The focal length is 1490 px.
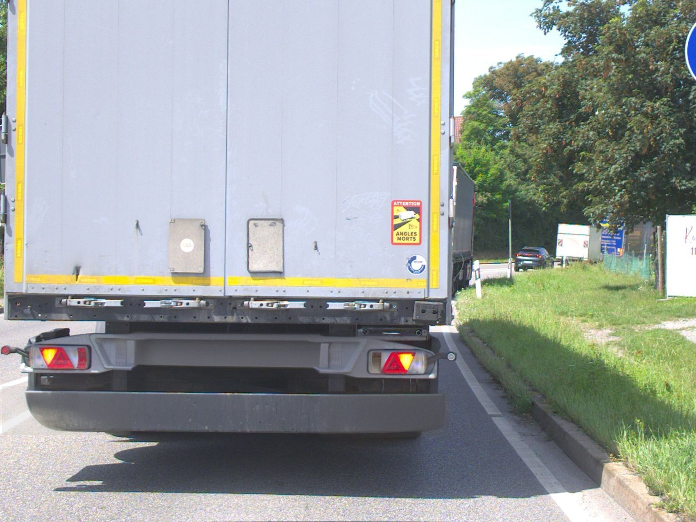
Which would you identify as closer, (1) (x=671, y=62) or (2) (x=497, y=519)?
(2) (x=497, y=519)

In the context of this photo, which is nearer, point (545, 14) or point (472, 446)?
point (472, 446)

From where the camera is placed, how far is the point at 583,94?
4411cm

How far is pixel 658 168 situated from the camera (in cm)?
3520

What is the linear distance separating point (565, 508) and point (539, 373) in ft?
19.2

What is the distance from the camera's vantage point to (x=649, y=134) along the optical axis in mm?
34494

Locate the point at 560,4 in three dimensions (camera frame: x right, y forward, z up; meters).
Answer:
(6.32, 44.51, 7.59)

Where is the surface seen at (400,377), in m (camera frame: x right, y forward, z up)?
(0.30, 8.44, -0.65)

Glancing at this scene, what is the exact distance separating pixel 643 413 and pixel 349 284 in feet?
11.7

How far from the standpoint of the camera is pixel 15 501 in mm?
8417

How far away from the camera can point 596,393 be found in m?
12.5

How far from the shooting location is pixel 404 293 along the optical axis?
8308 mm

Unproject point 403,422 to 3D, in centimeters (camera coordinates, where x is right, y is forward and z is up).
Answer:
(32, 845, -91)

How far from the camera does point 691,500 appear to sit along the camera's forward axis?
294 inches

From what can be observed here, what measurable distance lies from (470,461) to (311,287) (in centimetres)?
252

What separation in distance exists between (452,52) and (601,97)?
3040 centimetres

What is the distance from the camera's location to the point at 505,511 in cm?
836

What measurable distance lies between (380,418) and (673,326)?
674 inches

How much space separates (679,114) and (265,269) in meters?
28.1

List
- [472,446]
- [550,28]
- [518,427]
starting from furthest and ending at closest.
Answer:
[550,28] → [518,427] → [472,446]

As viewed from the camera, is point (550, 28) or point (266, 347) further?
point (550, 28)

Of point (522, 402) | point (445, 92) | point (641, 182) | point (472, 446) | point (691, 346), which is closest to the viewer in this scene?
point (445, 92)

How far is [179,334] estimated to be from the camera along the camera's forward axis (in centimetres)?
1053
